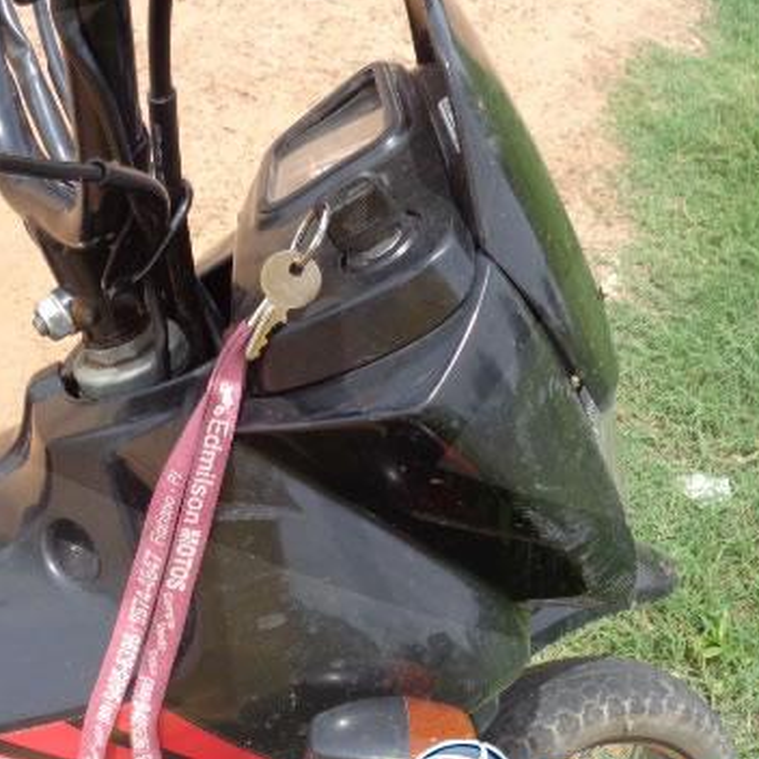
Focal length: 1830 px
Operator: I want to know how far the speedometer seen at (328, 136) is from the camera. I need it in centimetres.
Robot: Around 74.5 cm.
